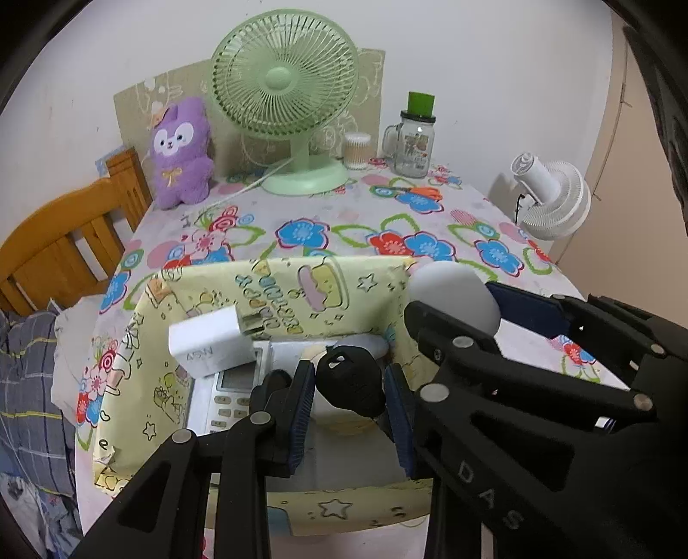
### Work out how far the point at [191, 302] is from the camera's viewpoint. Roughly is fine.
18 cm

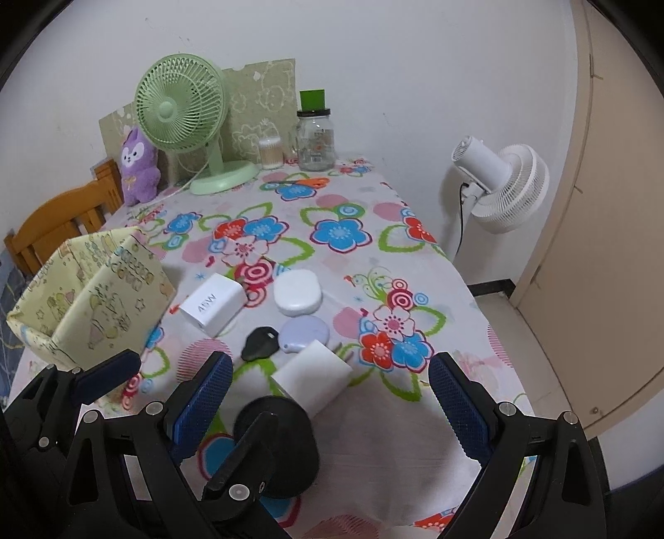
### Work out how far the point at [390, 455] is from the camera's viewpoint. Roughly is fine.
14 cm

